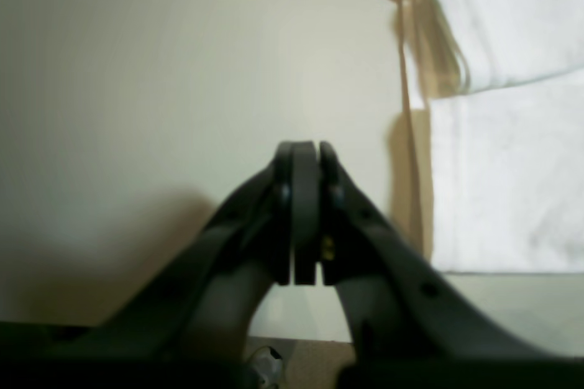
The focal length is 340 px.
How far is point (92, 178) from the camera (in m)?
0.237
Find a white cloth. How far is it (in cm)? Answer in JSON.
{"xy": [561, 153], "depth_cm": 15.8}
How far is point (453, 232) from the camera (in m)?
0.164
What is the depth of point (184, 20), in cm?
21.9
